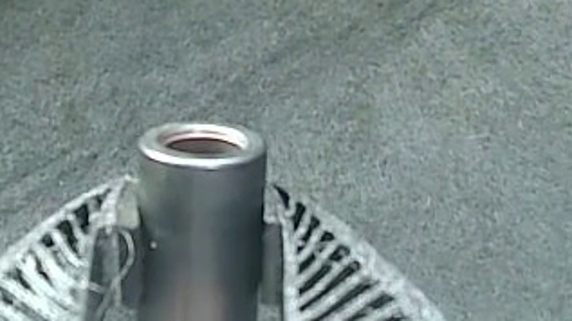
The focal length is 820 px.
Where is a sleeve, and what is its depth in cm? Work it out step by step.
Location: (195, 276)
Endpoints: (137, 250), (263, 261)
Apparent size = sqrt((263 - 137)^2 + (261 - 250)^2) = 126 px
Physical size: about 1.9 cm
Distance = focal length * physical size / apparent size = 820 * 1.9 / 126 = 12.4 cm
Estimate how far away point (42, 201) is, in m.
0.23
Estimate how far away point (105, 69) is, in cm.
24.4
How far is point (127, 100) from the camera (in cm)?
23.6
